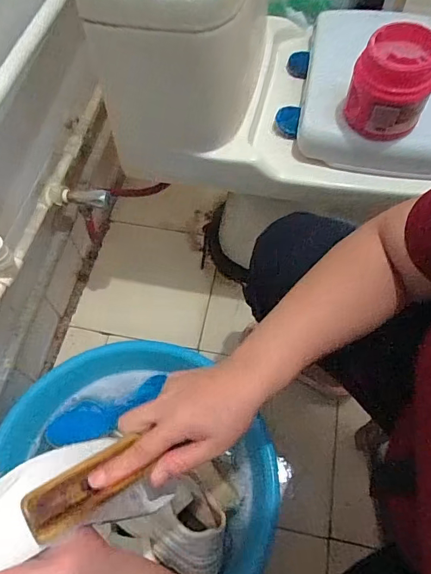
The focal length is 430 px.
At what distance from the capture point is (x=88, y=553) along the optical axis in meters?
0.302

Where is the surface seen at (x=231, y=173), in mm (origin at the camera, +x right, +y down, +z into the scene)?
(24, -172, 644)

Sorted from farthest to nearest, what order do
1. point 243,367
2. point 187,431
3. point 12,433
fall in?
1. point 12,433
2. point 243,367
3. point 187,431

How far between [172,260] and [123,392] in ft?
1.231

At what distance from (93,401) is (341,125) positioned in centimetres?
62.2

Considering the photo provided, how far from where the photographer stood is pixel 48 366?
916mm

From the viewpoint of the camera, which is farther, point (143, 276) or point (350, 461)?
point (143, 276)

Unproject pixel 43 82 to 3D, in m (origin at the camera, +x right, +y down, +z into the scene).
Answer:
(-0.312, -0.371, 0.770)

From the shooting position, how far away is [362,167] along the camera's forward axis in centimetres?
61.2

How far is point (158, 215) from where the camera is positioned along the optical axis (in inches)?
45.26

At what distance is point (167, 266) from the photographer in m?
1.040

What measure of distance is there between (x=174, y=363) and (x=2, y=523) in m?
0.466

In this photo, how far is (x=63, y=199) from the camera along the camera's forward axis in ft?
2.439

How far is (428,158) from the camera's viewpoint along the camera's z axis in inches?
23.16

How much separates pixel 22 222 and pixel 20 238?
29 millimetres

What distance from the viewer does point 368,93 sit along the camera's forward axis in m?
0.520

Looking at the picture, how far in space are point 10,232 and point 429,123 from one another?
0.635 metres

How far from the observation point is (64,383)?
75.9 centimetres

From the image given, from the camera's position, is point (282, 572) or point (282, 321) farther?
point (282, 572)

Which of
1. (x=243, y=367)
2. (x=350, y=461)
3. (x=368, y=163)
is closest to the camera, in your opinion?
(x=243, y=367)

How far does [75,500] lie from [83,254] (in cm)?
73.7

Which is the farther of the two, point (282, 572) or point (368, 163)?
point (282, 572)

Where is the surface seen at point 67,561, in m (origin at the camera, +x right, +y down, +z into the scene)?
(-0.102, 0.188, 0.293)
